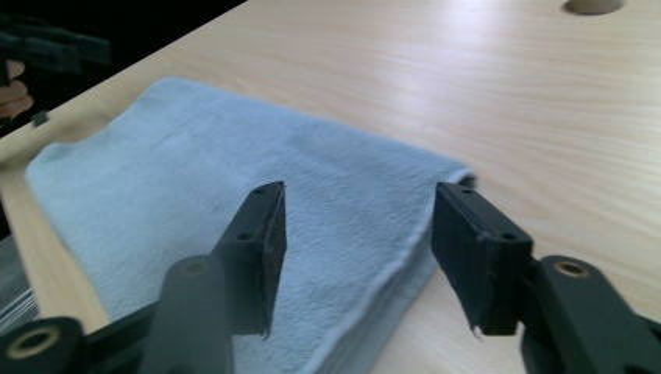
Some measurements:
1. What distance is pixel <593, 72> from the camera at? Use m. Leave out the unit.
0.266
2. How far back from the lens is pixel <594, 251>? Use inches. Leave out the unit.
6.8
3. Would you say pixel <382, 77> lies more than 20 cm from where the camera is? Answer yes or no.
yes
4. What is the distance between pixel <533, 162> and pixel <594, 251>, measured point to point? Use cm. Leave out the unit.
6.9
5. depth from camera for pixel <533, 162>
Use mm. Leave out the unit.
221
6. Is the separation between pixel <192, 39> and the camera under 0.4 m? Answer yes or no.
no
